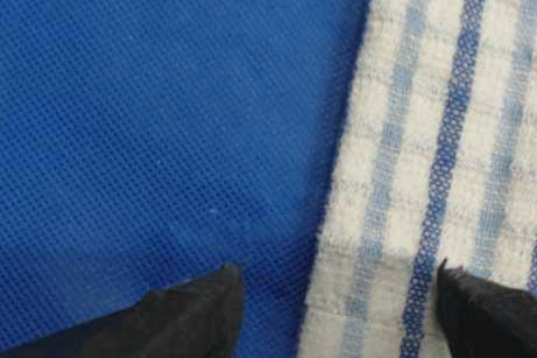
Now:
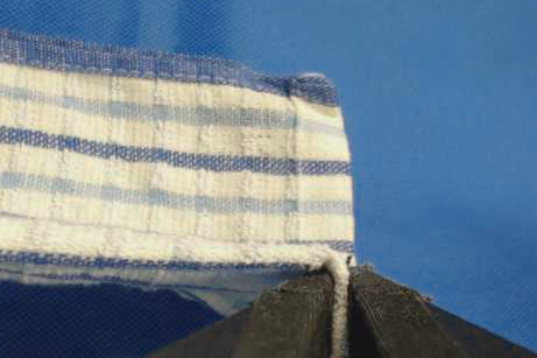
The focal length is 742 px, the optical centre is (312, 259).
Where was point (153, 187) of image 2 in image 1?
out of view
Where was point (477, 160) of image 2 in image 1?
out of view
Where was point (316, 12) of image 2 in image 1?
out of view
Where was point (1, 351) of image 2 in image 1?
out of view
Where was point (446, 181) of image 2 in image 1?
out of view
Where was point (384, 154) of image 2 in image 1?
out of view
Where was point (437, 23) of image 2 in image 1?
out of view
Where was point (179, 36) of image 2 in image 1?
out of view
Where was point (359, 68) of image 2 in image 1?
out of view
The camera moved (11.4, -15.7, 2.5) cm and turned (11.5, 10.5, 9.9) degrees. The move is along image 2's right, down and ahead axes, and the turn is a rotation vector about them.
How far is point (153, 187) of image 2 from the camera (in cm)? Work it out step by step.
Match in image 1: out of view, so can't triangulate
Depth by eye ≈ 21.5 cm
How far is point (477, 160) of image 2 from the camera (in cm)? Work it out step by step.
Match in image 1: out of view, so can't triangulate
Depth by eye ≈ 25.4 cm
